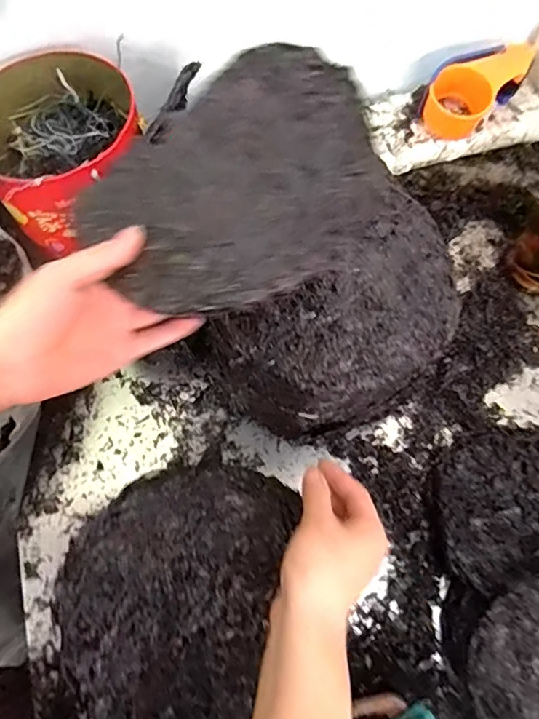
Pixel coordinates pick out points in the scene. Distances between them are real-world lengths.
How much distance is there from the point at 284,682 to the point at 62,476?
0.387m

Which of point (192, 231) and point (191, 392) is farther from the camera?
point (191, 392)

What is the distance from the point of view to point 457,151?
0.723 m

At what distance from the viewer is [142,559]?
1.338 feet

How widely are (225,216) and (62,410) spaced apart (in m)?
0.379

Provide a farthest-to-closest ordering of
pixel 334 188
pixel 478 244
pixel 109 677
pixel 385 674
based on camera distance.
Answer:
pixel 478 244, pixel 385 674, pixel 109 677, pixel 334 188

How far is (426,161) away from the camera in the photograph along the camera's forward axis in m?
0.713

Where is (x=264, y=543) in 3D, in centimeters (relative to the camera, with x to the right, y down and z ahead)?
(-0.4, 14.9, 41.7)

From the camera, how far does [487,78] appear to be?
2.195ft

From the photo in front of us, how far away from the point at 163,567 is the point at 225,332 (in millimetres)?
193

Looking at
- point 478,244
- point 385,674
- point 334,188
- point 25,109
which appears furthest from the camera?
point 478,244

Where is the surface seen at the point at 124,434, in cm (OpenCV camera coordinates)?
(-16.6, 8.5, 59.1)

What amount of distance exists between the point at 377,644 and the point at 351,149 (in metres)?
0.460

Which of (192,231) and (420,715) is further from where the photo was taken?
(420,715)

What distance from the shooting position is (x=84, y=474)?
0.574 meters

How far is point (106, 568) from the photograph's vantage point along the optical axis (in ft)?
1.331

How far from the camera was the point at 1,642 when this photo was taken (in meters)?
0.864

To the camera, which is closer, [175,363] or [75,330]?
[75,330]

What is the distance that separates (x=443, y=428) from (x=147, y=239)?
41.9cm

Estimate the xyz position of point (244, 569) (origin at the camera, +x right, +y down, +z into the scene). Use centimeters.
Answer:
(-2.0, 16.7, 41.0)

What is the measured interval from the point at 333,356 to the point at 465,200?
1.365 feet

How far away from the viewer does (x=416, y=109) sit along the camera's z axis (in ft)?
2.356

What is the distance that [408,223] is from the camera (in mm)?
454
